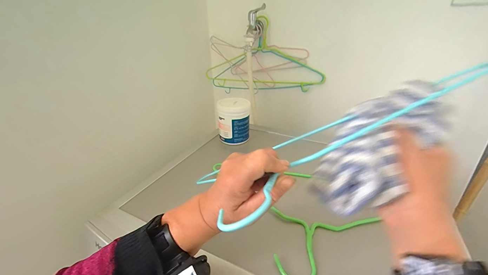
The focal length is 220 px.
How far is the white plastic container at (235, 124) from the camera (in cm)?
64.2
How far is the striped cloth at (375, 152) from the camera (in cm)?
25.3
